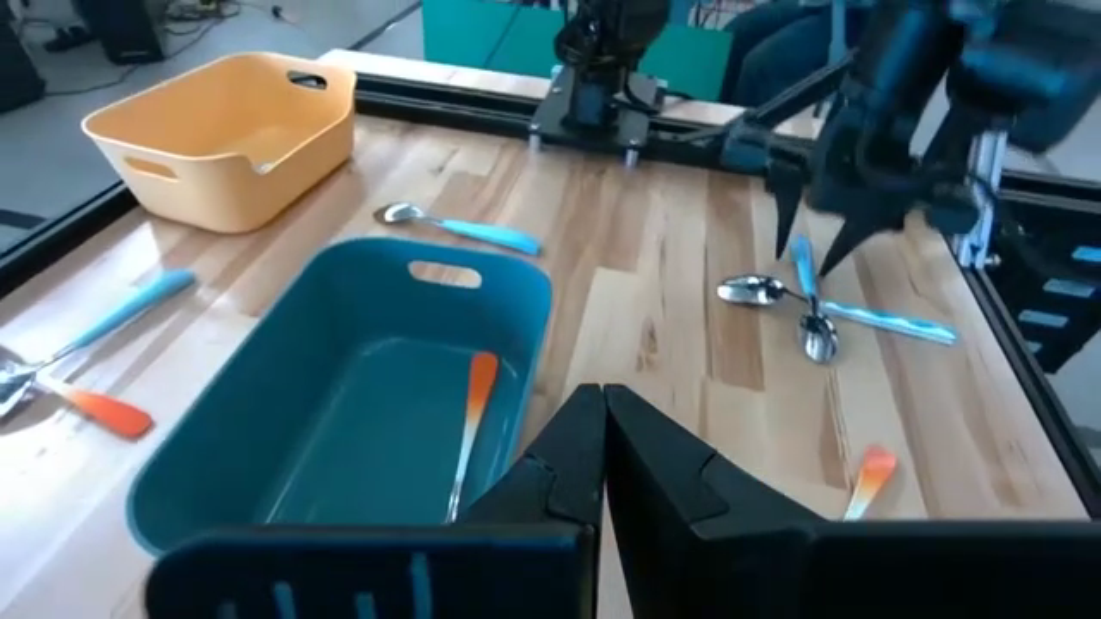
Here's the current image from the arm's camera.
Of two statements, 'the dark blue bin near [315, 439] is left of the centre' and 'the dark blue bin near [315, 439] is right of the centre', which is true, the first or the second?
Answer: the first
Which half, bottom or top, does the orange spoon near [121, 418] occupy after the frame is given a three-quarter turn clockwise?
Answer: bottom
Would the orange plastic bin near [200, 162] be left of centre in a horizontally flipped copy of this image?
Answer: no
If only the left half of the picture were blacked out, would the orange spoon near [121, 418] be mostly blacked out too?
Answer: yes
